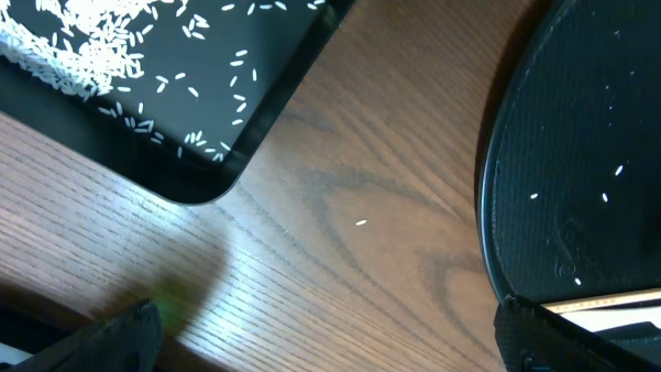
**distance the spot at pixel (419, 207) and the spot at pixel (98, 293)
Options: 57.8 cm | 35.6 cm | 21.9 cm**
21.9 cm

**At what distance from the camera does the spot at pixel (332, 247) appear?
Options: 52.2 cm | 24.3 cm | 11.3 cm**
24.3 cm

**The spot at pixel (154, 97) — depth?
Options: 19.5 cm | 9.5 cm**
19.5 cm

